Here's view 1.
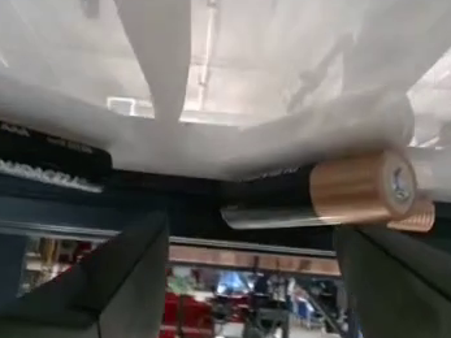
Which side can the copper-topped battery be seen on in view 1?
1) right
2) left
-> 1
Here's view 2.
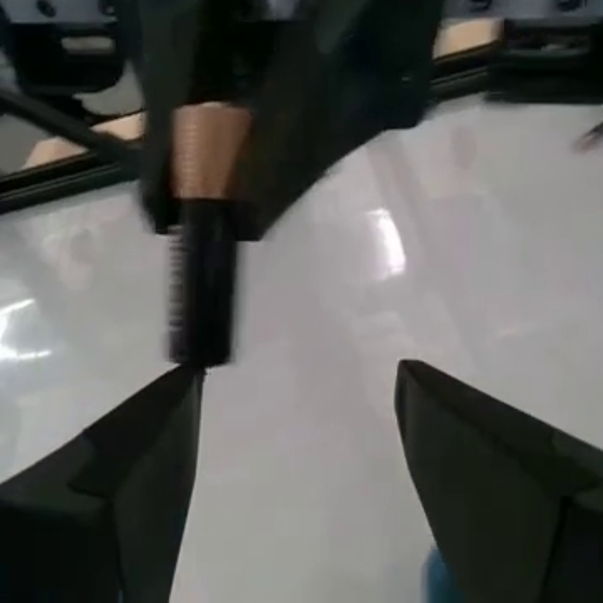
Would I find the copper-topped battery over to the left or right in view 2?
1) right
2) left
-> 2
